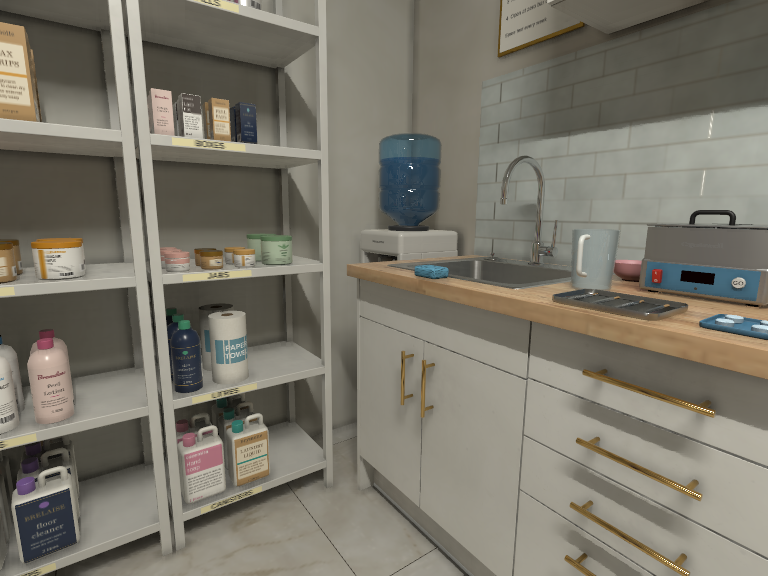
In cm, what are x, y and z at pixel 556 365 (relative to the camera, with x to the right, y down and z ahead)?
(35.6, 16.0, 86.4)

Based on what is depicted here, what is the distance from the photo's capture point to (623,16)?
45.85 inches

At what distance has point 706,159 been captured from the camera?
3.642 ft

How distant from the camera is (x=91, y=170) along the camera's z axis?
4.463 ft

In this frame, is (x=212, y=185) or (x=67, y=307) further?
(x=212, y=185)

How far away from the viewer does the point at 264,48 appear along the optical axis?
56.70 inches

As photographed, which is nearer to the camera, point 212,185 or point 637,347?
point 637,347

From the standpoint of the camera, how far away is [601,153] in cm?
133.0

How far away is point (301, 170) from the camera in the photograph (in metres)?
1.773

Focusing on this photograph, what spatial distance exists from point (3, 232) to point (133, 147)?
0.554m

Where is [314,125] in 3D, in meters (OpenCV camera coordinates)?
(-0.295, -0.690, 1.776)

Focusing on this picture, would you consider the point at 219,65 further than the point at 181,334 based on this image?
Yes

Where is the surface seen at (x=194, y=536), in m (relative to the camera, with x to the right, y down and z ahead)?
(-0.625, 0.820, 1.379)

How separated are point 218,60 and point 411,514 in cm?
176.6

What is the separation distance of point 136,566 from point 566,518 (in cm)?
124.4

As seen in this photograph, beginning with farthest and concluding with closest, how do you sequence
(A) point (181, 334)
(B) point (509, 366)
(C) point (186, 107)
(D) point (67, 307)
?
(D) point (67, 307)
(A) point (181, 334)
(C) point (186, 107)
(B) point (509, 366)

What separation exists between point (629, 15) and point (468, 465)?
1.308m

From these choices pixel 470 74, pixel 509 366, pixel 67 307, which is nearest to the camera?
pixel 509 366

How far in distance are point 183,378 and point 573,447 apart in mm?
1092

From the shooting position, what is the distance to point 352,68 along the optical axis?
1.838 metres

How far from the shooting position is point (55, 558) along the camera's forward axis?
1.142 m

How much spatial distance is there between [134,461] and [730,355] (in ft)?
5.943

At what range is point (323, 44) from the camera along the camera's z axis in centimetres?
135.0
